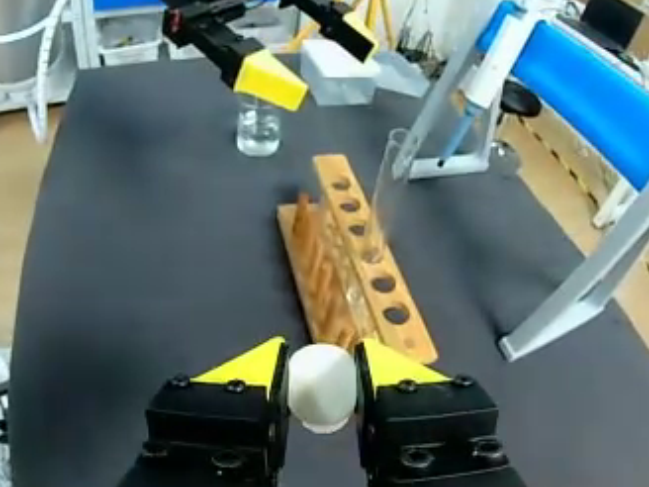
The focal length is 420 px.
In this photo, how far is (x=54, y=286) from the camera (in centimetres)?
37.1

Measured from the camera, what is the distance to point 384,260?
0.352 metres

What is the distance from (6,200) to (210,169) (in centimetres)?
142.4

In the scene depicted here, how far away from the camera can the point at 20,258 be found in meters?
1.211

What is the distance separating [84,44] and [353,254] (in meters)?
1.886

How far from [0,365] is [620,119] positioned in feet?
4.283

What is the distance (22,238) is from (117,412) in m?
1.350

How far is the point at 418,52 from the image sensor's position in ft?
8.700

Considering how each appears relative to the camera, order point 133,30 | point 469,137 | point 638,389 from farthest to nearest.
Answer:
point 133,30
point 469,137
point 638,389

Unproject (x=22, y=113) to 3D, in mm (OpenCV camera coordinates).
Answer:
(-1604, -629, 1709)

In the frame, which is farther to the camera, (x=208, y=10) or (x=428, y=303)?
(x=428, y=303)

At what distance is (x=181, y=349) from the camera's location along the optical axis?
1.182ft

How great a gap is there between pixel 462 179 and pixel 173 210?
399 mm

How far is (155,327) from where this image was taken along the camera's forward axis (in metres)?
0.369

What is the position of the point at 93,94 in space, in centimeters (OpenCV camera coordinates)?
(-39.9, -24.6, 60.7)

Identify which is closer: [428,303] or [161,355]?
[161,355]

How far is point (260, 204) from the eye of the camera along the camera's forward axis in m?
0.496

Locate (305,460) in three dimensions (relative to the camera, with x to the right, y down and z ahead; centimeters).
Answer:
(-1.5, 17.9, 31.1)

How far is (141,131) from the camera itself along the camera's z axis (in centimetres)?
55.6

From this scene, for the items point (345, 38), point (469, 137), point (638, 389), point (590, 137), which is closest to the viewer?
point (345, 38)

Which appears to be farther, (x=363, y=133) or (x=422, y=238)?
(x=363, y=133)

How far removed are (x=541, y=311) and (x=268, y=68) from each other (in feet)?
1.059

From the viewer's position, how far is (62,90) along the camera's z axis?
1.678 m
